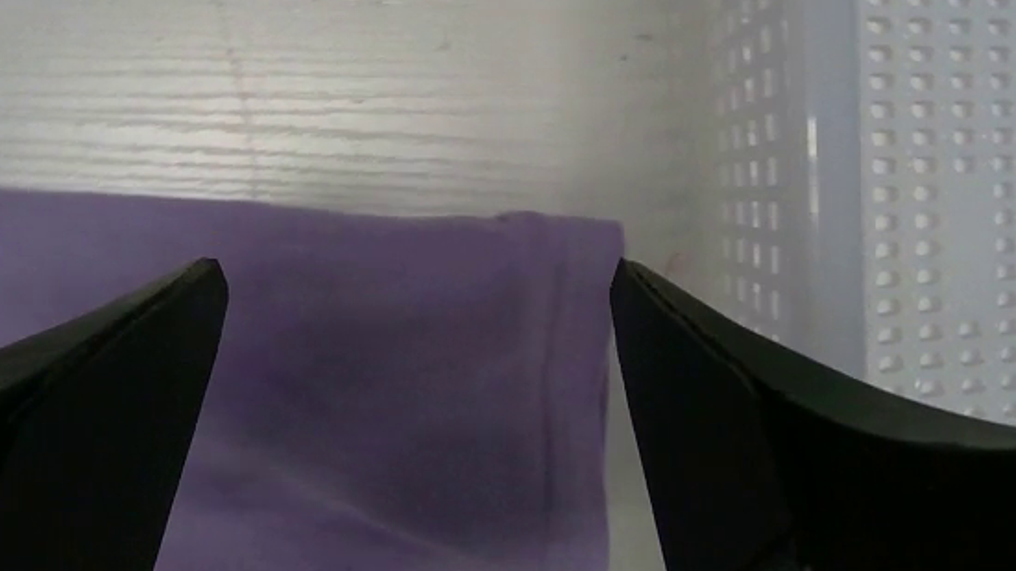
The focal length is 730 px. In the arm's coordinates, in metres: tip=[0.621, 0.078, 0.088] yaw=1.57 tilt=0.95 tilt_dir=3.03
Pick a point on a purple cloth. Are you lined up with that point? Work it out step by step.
Purple cloth: at (396, 472)
Spot straight below the gripper: (390, 264)
Gap right in the image ≈ 0.003 m
Gap up in the image ≈ -0.062 m
Image right, in the arm's axes = (cos(yaw), sin(yaw)) = (cos(1.57), sin(1.57)) = (0.001, 1.000)
Image up, in the arm's axes = (-sin(yaw), cos(yaw)) = (-1.000, 0.001)
Move = gap right × image right + gap up × image up = 0.003 × (0.001, 1.000) + (-0.062) × (-1.000, 0.001) = (0.062, 0.003) m
Goal = tip + move = (0.621, 0.078) + (0.062, 0.003) = (0.683, 0.081) m
Length of the move = √(0.062² + 0.003²) = 0.062 m
Lined up (within 0.02 m)? 0.062 ≥ 0.02, so no
